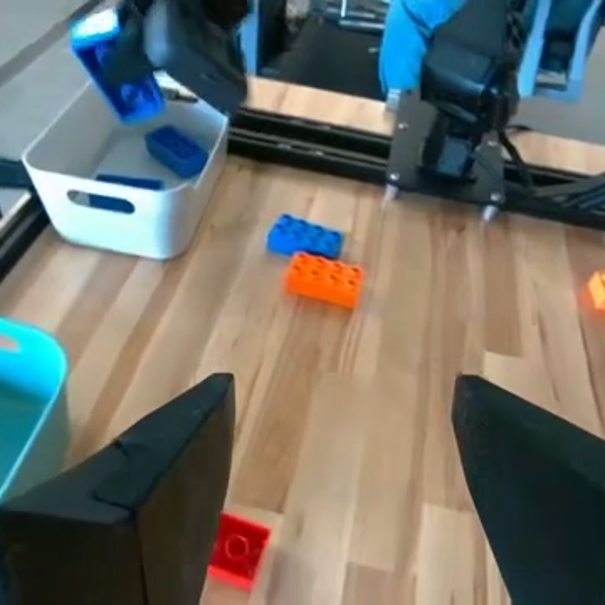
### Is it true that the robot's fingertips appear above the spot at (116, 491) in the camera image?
yes

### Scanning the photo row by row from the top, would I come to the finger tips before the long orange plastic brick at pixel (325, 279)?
no

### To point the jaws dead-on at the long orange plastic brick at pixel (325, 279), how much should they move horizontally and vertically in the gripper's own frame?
right: 0.006 metres; down: 0.079 metres

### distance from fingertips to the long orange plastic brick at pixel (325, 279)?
0.353 metres

